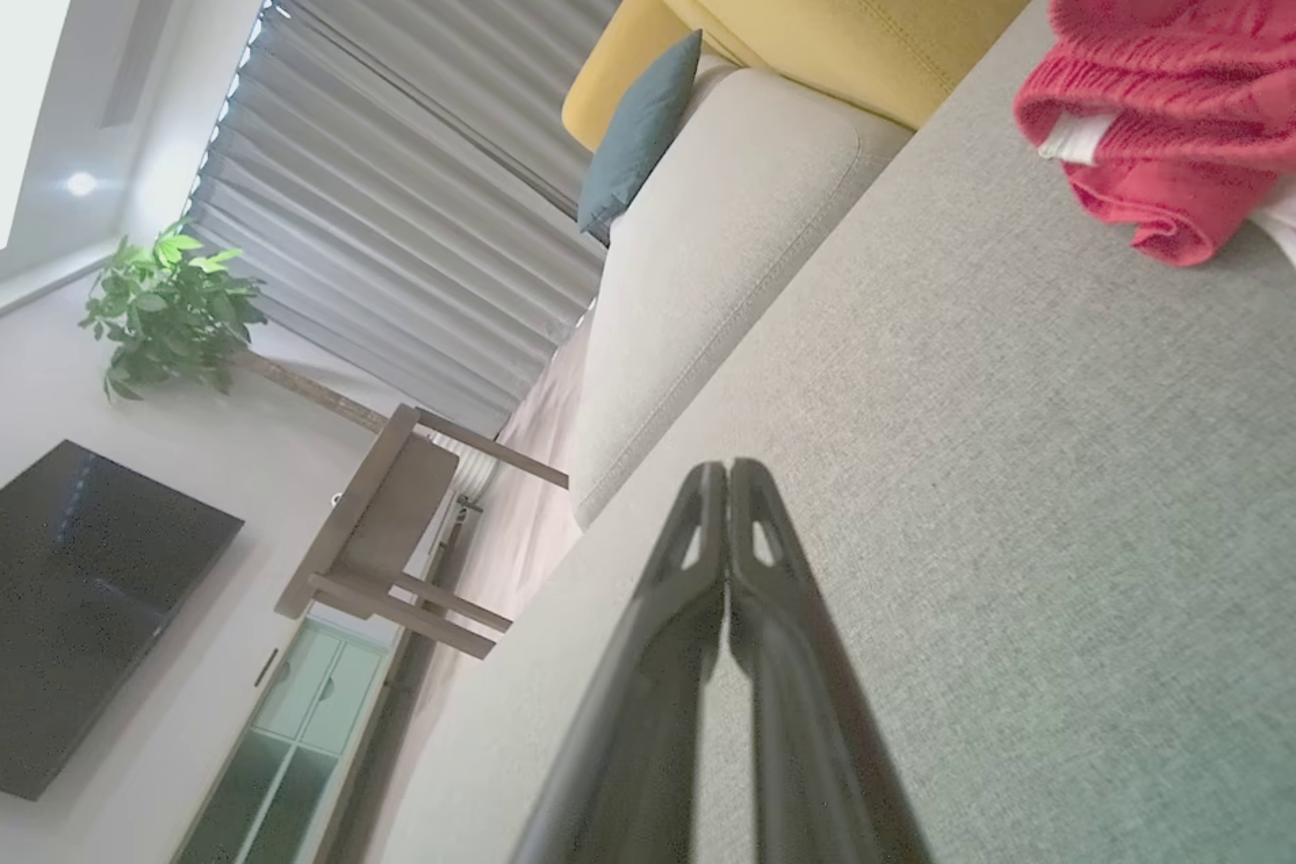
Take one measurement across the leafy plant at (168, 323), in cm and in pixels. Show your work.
Real span ≈ 73.7 cm
Edge pixels: (128, 398), (205, 256)
Span in the image = √((205 − 128)² + (398 − 256)²) = 162 px
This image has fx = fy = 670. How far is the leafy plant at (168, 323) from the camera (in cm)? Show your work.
Distance = focal length × real span ÷ span in the image = 670 × 73.7 ÷ 162 = 304.8 cm
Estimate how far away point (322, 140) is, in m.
3.46
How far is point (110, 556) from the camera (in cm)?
233.3
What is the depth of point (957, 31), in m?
0.50
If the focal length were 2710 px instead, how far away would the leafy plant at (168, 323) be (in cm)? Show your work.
Distance = focal length × real span ÷ span in the image = 2710 × 73.7 ÷ 162 = 1232.9 cm
